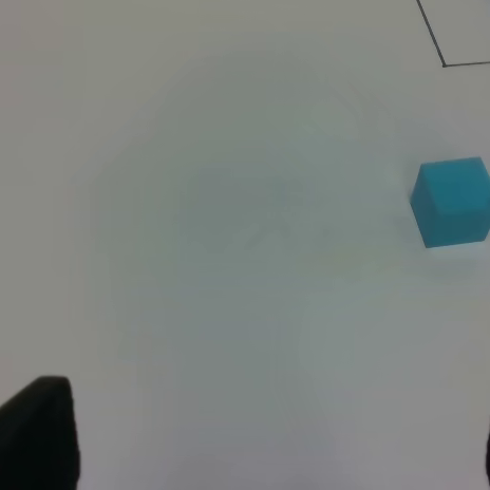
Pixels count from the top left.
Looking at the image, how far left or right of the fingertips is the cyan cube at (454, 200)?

right: 10.9 cm

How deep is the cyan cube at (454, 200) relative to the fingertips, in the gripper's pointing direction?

26.6 cm

